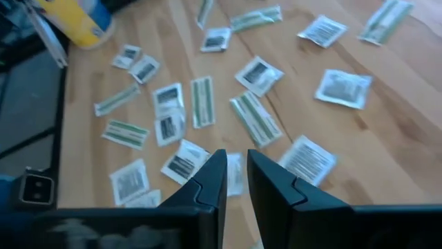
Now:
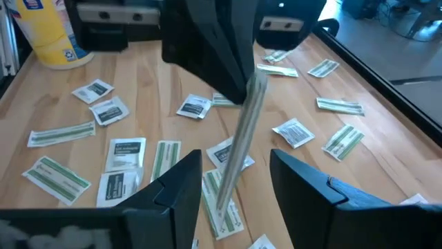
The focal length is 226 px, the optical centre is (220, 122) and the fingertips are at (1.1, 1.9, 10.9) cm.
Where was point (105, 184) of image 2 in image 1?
[159, 128]
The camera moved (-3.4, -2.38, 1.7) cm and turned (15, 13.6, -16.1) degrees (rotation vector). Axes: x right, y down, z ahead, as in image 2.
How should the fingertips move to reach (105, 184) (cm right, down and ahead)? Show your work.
In image 1: (159, 128)
Lens distortion: small, but the shift is too small to rely on once the turn is undone
Depth ≈ 29.5 cm
Right of the camera = (x - centre x) * depth / focal length = (105 - 220) * 29.5 / 226 = -15.0 cm
Down from the camera = (y - centre y) * depth / focal length = (184 - 122) * 29.5 / 226 = 8.1 cm
From the fingertips = (right, down, depth) - fingertips = (-15.0, 8.1, 29.5) - (1.1, 1.9, 10.9) = (-16.1, 6.2, 18.6) cm
Would the fingertips close on that exact spot? no
